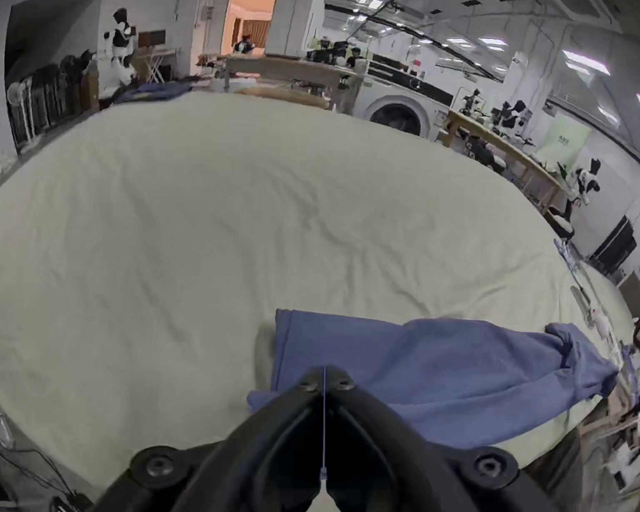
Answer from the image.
quick q: pixel 466,298 farther from cam than pixel 173,366?
[A] No
[B] Yes
Answer:
B
What's the distance from my viewpoint to pixel 402,351?
[A] 16cm
[B] 9cm
Answer:
A
Work out which of pixel 527,325 and pixel 307,141 is closer to the camera.
[A] pixel 307,141
[B] pixel 527,325
Answer:
B
